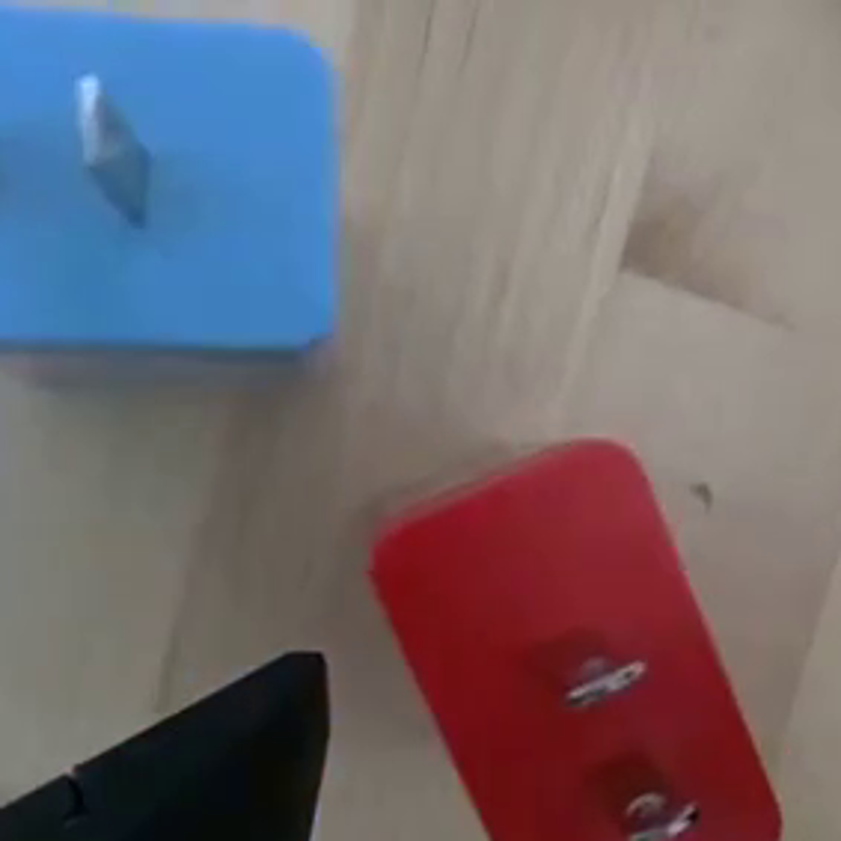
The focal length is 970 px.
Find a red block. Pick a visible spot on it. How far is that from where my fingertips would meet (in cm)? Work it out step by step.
Where the fingertips would meet: at (627, 698), depth: about 10.9 cm
Red block: at (524, 569), depth: about 8.8 cm
Ahead = object depth - fingertip depth = 8.8 - 10.9 = -2.1 cm
Right of the fingertips: about -1.1 cm
Down from the fingertips: about -1.5 cm
Straight-line distance = sqrt(ahead^2 + right^2 + down^2) = sqrt((-2.1)^2 + (-1.1)^2 + (-1.5)^2) = 2.8 cm
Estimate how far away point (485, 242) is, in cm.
14.0
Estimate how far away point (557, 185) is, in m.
0.141
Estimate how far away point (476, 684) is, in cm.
8.9
